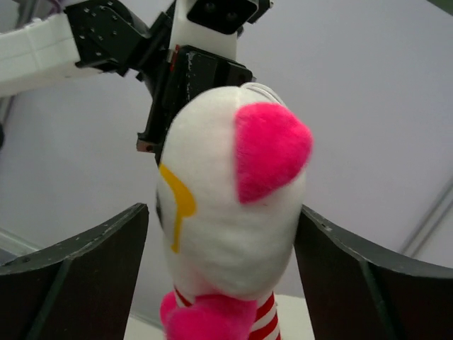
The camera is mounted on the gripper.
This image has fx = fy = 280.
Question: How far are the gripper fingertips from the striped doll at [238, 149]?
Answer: 5.0 centimetres away.

